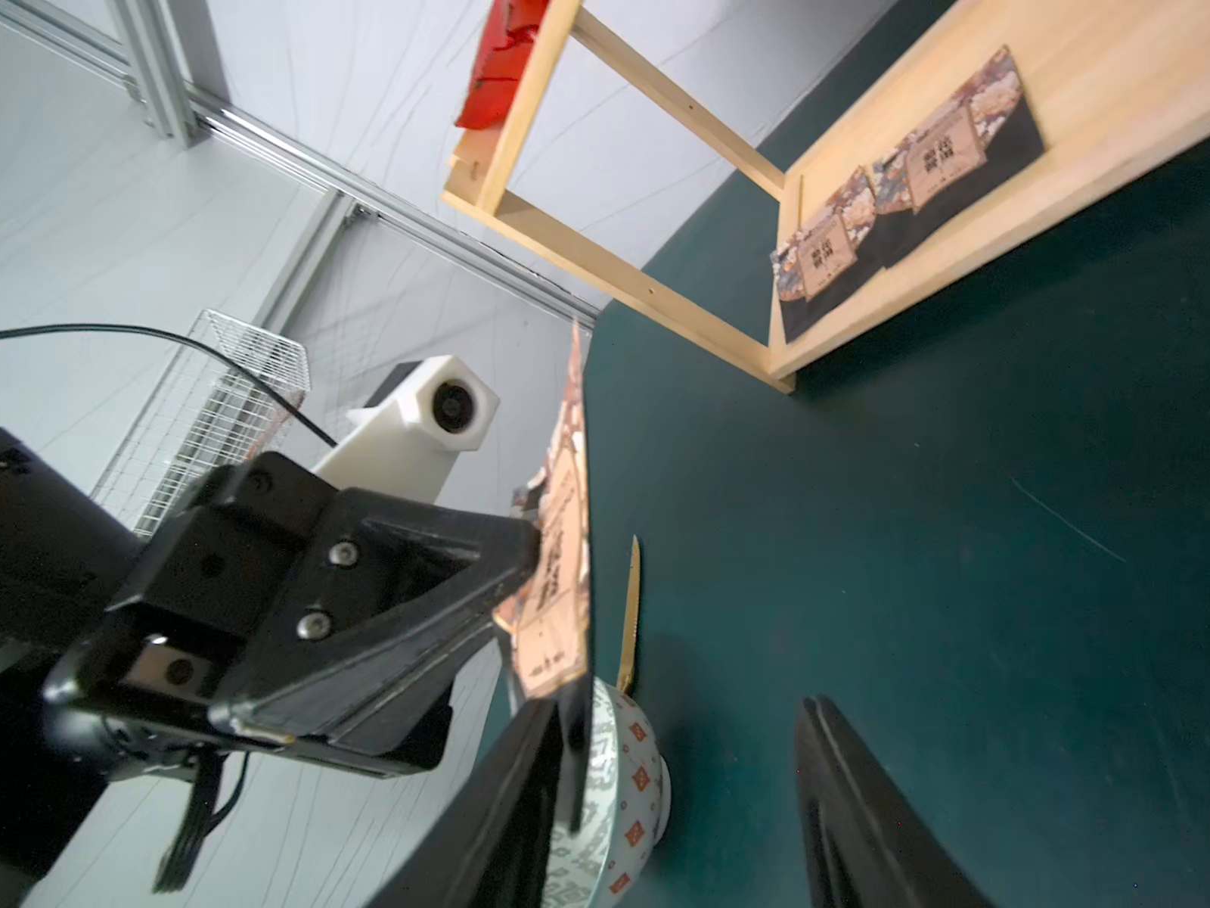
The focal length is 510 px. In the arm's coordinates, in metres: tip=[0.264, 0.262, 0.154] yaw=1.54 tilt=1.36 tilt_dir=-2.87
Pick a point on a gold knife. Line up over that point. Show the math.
Gold knife: pixel (630, 619)
Where the gripper would land: (1052, 816)
Offset right in the image ≈ -0.245 m
Offset up in the image ≈ 0.146 m
Image right, in the arm's axes = (cos(yaw), sin(yaw)) = (cos(1.54), sin(1.54)) = (0.031, 1.000)
Image up, in the arm's axes = (-sin(yaw), cos(yaw)) = (-1.000, 0.031)
Move = offset right × image right + offset up × image up = -0.245 × (0.031, 1.000) + 0.146 × (-1.000, 0.031) = (-0.154, -0.240) m
New position = tip + move = (0.264, 0.262) + (-0.154, -0.240) = (0.110, 0.022) m
Length of the move = √((-0.154)² + (-0.240)²) = 0.285 m
Lined up before the move (within 0.02 m)? 0.285 ≥ 0.02, so no
